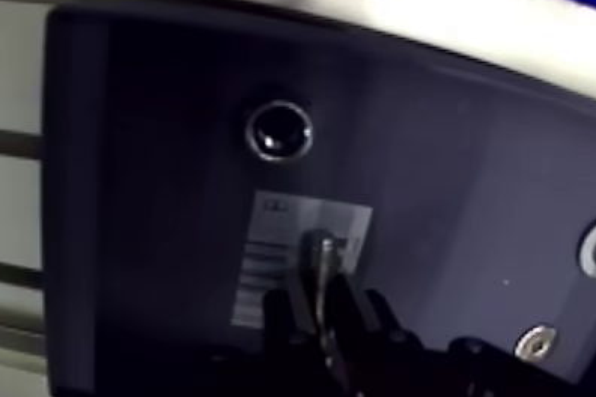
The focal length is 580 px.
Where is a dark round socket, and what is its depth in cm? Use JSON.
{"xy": [277, 127], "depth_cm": 15.2}
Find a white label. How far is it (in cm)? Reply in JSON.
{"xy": [288, 215], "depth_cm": 17.3}
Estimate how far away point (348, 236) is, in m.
0.17
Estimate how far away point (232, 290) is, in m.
0.19
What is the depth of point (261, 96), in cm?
15.6
